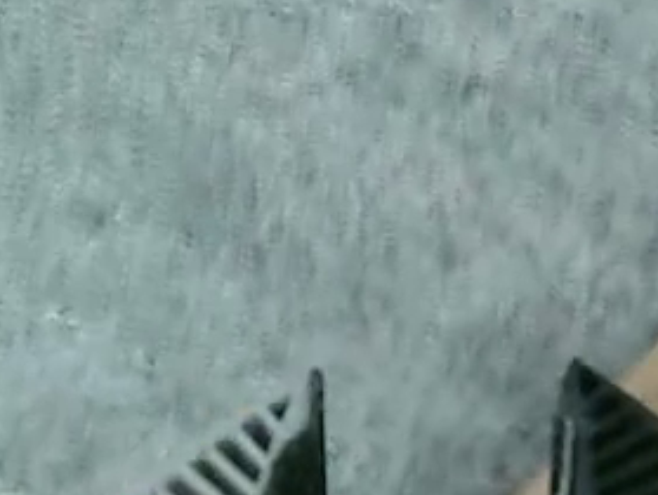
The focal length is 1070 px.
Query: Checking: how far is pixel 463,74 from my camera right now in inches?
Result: It's about 7.9 inches away.
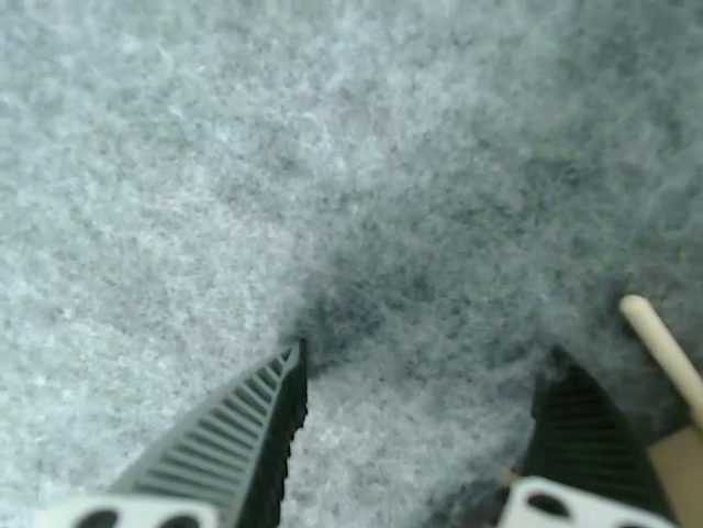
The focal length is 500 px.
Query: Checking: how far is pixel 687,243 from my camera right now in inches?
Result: It's about 4.2 inches away.
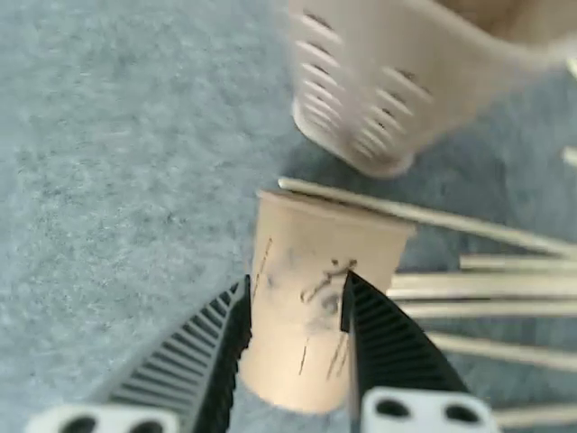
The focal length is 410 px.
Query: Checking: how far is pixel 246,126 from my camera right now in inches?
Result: It's about 9.2 inches away.
